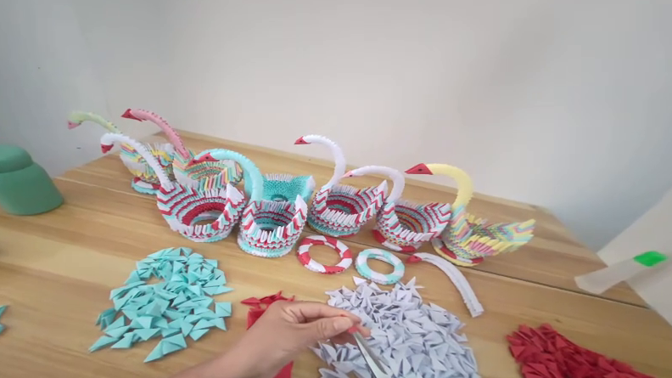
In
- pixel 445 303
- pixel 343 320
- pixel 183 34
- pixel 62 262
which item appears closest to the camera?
pixel 343 320

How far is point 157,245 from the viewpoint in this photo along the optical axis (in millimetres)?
391

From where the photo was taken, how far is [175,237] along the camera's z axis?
414mm

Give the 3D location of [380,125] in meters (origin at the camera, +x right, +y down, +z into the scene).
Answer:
(0.108, -0.211, 0.706)

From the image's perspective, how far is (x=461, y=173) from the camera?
48.2 cm

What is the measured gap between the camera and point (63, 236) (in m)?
0.367

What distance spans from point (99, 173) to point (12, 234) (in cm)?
20.9

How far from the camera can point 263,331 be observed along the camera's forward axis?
0.233 metres

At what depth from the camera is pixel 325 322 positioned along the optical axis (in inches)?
9.81

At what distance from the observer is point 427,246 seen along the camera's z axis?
557 millimetres

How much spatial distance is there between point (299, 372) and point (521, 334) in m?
0.341

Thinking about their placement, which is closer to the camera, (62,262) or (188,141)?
(62,262)

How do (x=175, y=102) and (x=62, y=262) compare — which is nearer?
(x=62, y=262)

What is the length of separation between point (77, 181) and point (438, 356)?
73.6cm

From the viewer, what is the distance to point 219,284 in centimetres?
35.1

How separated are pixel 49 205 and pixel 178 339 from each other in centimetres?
39.0

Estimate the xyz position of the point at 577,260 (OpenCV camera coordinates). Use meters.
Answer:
(0.539, 0.216, 0.668)

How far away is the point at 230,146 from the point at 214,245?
0.363 metres

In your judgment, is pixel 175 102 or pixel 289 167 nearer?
pixel 175 102

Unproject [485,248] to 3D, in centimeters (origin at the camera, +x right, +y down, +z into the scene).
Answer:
(25.9, 14.0, 50.1)

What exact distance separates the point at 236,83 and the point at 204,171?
284 mm

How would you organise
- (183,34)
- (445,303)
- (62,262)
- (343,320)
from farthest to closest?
(183,34) > (445,303) > (62,262) > (343,320)

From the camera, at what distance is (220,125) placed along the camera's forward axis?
0.632 m
